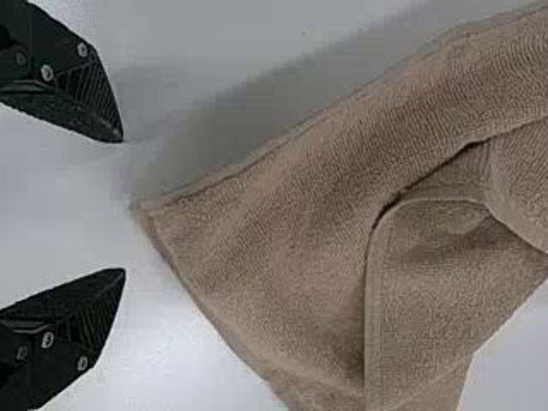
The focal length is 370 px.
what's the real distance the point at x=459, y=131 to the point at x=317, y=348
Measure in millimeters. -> 163
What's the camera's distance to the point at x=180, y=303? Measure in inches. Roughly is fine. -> 9
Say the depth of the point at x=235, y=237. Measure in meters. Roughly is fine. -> 0.22
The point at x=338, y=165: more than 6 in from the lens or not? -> Yes
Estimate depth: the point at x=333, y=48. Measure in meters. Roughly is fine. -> 0.20
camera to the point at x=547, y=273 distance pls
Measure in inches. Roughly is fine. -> 10
